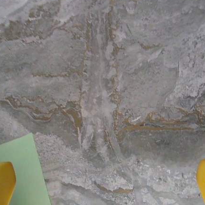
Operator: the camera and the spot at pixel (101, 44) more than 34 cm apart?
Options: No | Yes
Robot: No
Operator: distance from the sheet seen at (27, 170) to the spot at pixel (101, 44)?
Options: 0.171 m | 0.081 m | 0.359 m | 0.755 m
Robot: 0.171 m
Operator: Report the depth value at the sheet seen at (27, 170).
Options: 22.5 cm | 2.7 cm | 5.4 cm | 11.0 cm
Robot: 22.5 cm
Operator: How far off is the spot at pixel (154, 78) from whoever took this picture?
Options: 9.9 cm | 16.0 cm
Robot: 16.0 cm
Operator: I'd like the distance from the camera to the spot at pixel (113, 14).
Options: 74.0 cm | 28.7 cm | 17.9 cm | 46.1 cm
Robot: 17.9 cm
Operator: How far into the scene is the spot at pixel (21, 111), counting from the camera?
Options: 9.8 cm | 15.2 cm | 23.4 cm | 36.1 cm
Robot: 23.4 cm
